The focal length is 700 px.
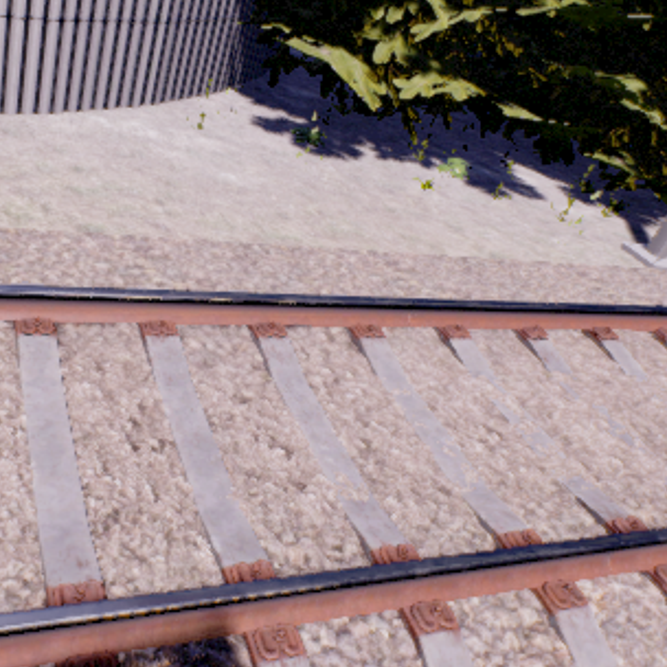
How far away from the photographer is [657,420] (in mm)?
5658

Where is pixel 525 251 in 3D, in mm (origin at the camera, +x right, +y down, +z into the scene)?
(1969, -900, 8001)

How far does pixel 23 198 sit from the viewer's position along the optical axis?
5473 millimetres

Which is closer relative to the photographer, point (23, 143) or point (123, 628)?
point (123, 628)

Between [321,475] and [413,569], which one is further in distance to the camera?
[321,475]

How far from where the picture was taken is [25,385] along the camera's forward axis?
363cm

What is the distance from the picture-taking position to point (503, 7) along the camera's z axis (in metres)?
8.22

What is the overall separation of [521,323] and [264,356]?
94.5 inches

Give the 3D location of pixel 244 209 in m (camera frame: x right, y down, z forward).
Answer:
(-0.88, -1.20, 6.65)

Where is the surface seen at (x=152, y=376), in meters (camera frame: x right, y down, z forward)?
(-1.09, 0.25, 4.07)

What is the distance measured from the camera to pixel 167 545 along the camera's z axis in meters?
3.19

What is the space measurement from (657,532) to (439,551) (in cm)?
121

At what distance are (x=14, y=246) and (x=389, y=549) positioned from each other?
130 inches

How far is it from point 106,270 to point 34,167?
1916mm

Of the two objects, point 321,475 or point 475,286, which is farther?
point 475,286

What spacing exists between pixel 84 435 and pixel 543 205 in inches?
292

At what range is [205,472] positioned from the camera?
11.9 feet

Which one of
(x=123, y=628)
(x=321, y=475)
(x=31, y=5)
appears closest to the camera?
(x=123, y=628)

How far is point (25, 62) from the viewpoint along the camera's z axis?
6.51m

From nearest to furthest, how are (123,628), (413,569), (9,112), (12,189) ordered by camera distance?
(123,628) → (413,569) → (12,189) → (9,112)

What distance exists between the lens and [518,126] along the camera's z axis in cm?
1055

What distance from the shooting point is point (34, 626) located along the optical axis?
2416 millimetres

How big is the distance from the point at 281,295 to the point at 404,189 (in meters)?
4.04
